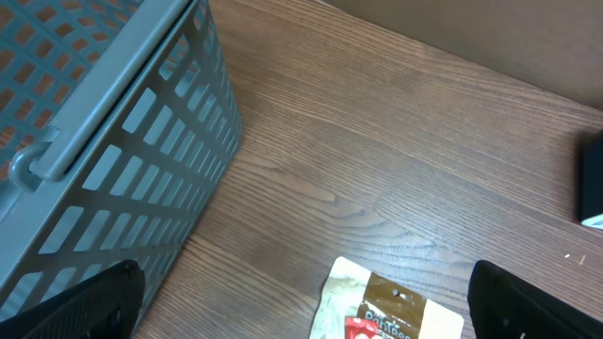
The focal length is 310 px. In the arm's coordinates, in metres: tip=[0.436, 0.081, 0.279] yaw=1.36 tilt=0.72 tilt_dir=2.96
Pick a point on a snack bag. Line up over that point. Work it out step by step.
Snack bag: at (365, 297)
Spot straight below the gripper: (306, 260)
Offset right in the image: about 0.068 m
Offset up in the image: about -0.039 m
Image right, in the arm's axes = (cos(yaw), sin(yaw)) = (cos(1.36), sin(1.36)) = (0.209, 0.978)
Image up, in the arm's axes = (-sin(yaw), cos(yaw)) = (-0.978, 0.209)
Move = offset right * image right + offset up * image up = 0.068 * (0.209, 0.978) + (-0.039) * (-0.978, 0.209) = (0.052, 0.058) m
New position = tip + move = (0.436, 0.081) + (0.052, 0.058) = (0.488, 0.139) m
Distance to move = sqrt(0.052^2 + 0.058^2) = 0.078 m
Lined up to begin with (within 0.02 m)? 0.078 >= 0.02, so no
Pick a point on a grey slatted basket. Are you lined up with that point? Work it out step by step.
Grey slatted basket: at (116, 173)
Spot straight below the gripper: (306, 260)
Offset right in the image: about -0.108 m
Offset up in the image: about 0.051 m
Image right, in the arm's axes = (cos(yaw), sin(yaw)) = (cos(1.36), sin(1.36)) = (0.209, 0.978)
Image up, in the arm's axes = (-sin(yaw), cos(yaw)) = (-0.978, 0.209)
Move = offset right * image right + offset up * image up = -0.108 * (0.209, 0.978) + 0.051 * (-0.978, 0.209) = (-0.072, -0.095) m
New position = tip + move = (0.436, 0.081) + (-0.072, -0.095) = (0.364, -0.014) m
Distance to move = sqrt((-0.072)^2 + (-0.095)^2) = 0.119 m
Lined up (within 0.02 m)? 0.119 >= 0.02, so no
